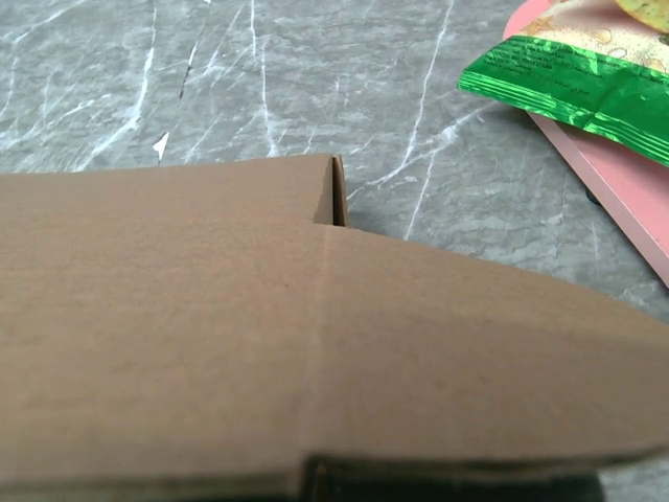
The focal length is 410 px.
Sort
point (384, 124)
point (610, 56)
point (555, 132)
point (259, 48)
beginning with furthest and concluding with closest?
point (259, 48)
point (384, 124)
point (555, 132)
point (610, 56)

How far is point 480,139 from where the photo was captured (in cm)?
32.3

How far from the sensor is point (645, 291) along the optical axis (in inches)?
10.32

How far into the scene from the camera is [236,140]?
13.06 inches

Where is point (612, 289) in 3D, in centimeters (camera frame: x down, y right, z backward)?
(2.6, 17.5, -26.4)

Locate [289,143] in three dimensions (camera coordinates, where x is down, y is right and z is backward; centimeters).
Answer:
(-8.4, -4.2, -32.8)

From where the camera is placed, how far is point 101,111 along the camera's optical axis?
0.35 m

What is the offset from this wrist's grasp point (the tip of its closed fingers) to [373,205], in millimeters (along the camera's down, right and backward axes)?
(-50, 28, -150)

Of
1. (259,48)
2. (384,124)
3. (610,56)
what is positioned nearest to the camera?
(610,56)

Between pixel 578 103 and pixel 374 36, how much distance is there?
203 millimetres

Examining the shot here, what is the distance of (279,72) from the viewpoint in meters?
0.36

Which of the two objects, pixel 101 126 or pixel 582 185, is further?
pixel 101 126

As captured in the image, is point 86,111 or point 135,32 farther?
point 135,32

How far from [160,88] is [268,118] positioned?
0.11 m

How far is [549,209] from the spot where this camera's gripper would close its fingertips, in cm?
21.5

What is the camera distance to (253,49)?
0.38 metres

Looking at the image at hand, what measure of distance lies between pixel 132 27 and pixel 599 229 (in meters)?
0.45

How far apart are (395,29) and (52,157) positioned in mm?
321

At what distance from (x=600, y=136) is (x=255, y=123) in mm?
259

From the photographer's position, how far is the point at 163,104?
1.160 ft

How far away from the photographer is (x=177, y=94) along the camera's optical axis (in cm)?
35.8

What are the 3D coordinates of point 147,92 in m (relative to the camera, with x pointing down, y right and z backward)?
(-0.139, -0.172, -0.361)

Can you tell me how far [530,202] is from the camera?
295mm

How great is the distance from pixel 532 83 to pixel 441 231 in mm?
115

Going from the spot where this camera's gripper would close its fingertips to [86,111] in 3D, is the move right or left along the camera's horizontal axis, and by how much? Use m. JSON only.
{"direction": "left", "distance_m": 0.217}

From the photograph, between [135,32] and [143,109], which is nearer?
[143,109]
